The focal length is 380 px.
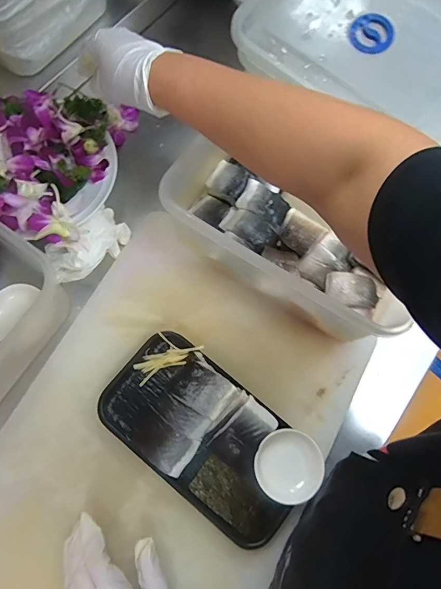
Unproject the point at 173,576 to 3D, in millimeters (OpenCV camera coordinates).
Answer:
(-51, 303, 407)

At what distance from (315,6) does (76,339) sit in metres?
0.52

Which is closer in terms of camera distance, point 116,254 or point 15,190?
point 15,190

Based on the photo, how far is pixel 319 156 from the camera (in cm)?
29.7

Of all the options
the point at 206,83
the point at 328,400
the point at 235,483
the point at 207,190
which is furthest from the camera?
the point at 207,190

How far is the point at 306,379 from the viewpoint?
0.47m

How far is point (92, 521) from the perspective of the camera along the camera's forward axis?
1.312 ft

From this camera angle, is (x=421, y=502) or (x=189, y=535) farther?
(x=189, y=535)

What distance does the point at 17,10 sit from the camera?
0.44 meters

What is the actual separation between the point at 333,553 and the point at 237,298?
0.978 feet

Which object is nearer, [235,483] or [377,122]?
[377,122]

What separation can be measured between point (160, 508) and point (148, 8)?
74.1 cm

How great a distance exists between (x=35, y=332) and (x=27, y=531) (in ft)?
0.72

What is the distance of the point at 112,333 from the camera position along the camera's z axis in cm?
47.6

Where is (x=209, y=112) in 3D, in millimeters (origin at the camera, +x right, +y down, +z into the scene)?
(-10, -161, 335)

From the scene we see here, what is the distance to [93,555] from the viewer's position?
38.1 cm

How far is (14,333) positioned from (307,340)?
1.128 ft

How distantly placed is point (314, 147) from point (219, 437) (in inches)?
11.98

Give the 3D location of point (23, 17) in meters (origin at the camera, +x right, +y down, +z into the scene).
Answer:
(-0.233, -0.327, 0.448)

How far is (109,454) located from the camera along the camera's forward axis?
17.41 inches

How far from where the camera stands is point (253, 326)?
0.48 metres

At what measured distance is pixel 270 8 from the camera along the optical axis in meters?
0.48

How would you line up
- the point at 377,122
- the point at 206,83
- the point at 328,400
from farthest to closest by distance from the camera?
the point at 328,400 > the point at 206,83 > the point at 377,122
